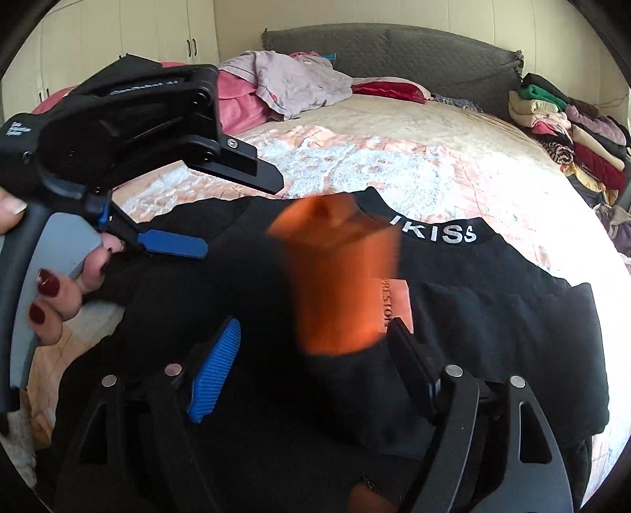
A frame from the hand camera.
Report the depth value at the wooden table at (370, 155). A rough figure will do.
not found
Pick the nearer of the point at (414, 370) and the pink blanket at (237, 107).
the point at (414, 370)
Point to a lilac garment.
(300, 83)
is the point at (349, 395) behind the point at (439, 154) depth-wise
Write 1 for yes and 0 for no.
0
